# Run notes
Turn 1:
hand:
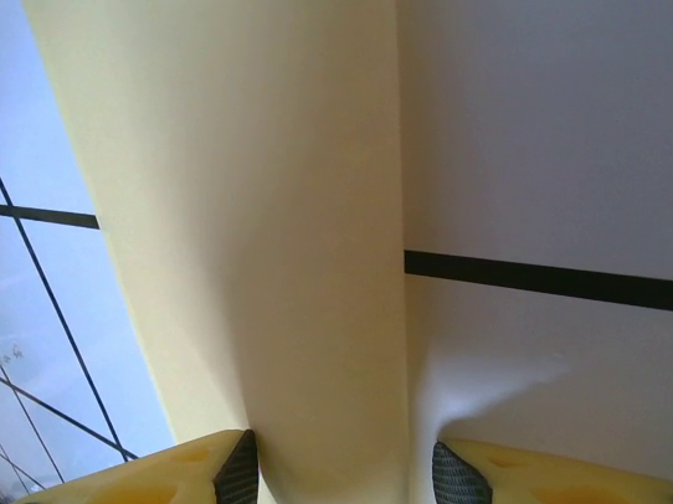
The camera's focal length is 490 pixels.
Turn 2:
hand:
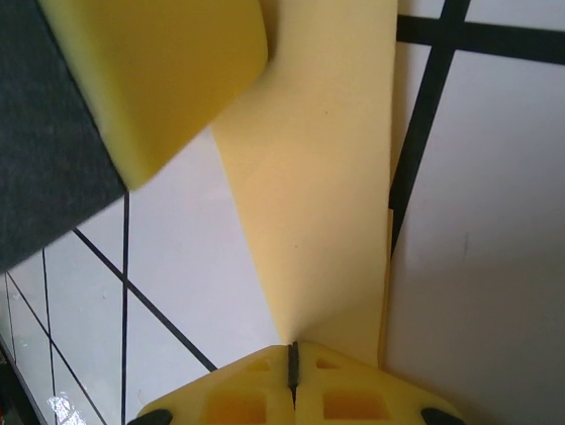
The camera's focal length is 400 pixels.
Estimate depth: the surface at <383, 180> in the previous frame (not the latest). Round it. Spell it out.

Six centimetres

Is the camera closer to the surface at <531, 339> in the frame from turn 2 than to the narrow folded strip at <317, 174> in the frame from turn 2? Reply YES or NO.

YES

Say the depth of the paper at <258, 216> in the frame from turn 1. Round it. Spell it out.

Eight centimetres

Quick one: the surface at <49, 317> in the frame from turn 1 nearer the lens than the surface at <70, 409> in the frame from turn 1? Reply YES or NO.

YES

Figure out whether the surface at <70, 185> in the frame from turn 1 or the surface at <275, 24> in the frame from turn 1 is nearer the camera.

The surface at <275, 24> in the frame from turn 1

